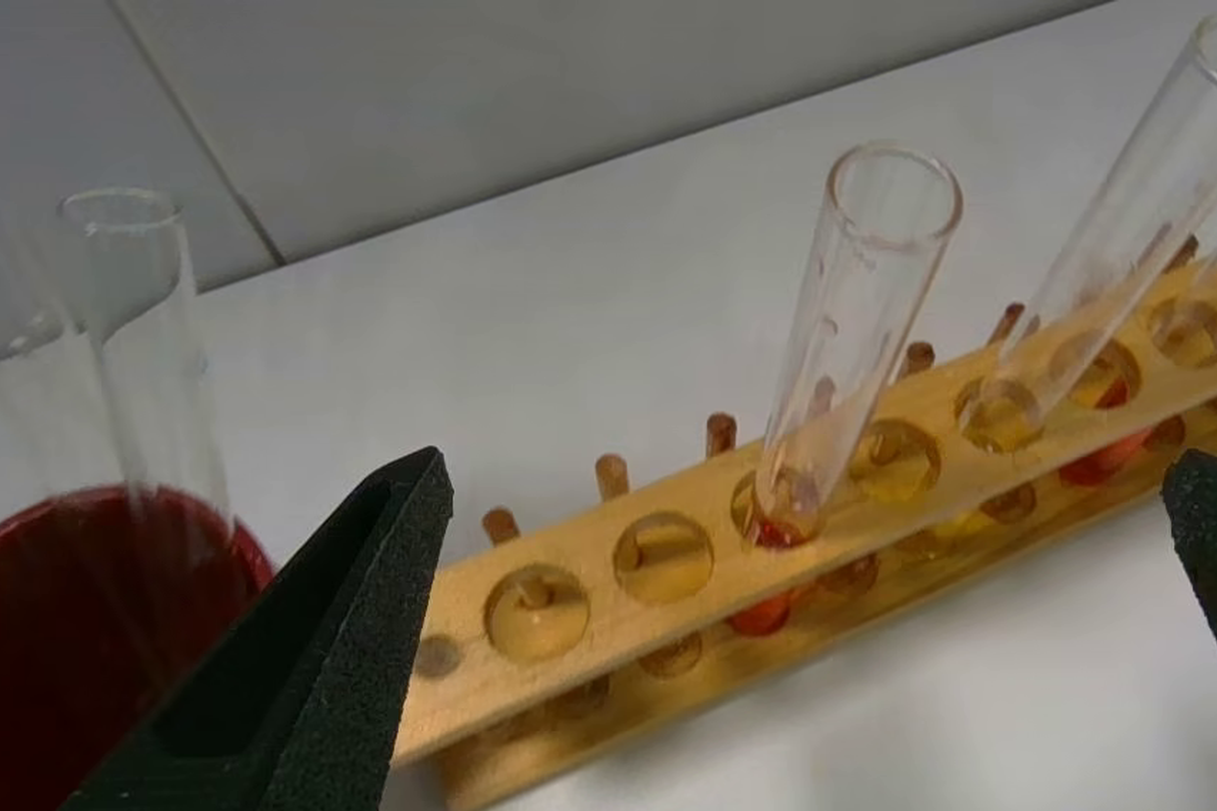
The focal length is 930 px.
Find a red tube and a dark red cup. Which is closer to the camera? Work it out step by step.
Red tube: pixel (849, 337), depth ≈ 14.1 cm
Dark red cup: pixel (14, 673), depth ≈ 21.5 cm
Compare the depths: 14.1 < 21.5
Closer to the camera: red tube
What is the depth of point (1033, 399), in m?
0.217
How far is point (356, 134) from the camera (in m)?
0.320
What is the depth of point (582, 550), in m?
0.207
